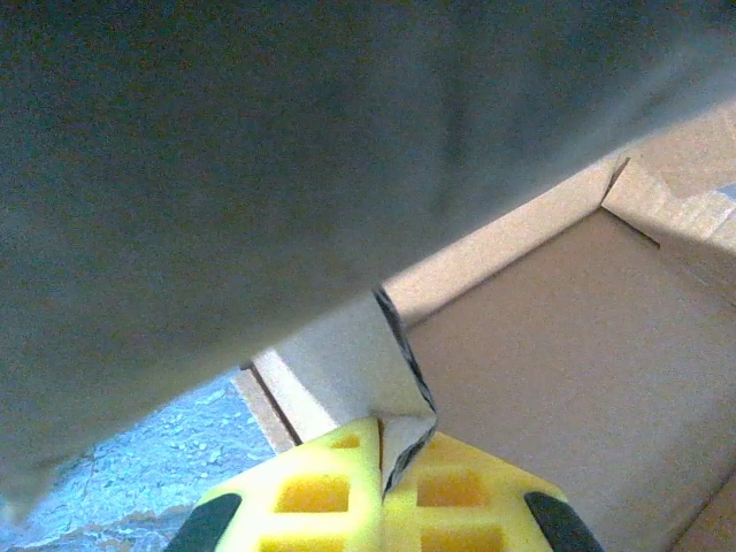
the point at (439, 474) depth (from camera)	3 inches
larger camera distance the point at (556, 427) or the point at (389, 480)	The point at (556, 427)
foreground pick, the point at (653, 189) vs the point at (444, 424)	The point at (444, 424)
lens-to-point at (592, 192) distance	11 inches
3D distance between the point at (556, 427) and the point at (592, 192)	6 inches
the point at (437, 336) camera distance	10 inches
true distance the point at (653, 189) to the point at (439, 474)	11 inches
